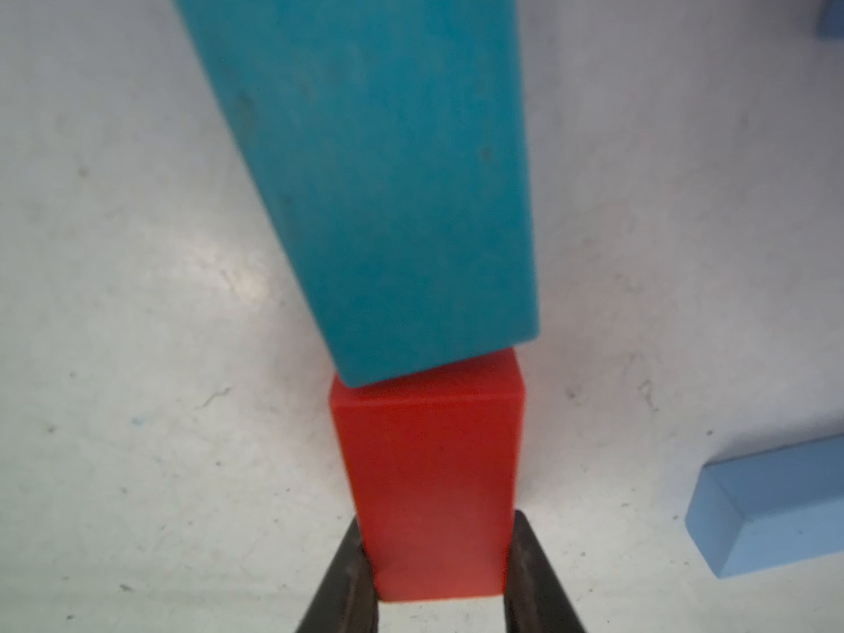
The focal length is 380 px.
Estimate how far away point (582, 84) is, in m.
0.051
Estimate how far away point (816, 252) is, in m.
0.069
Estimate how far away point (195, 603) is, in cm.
10.5
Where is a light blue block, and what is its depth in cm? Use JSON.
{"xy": [824, 497], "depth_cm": 9.0}
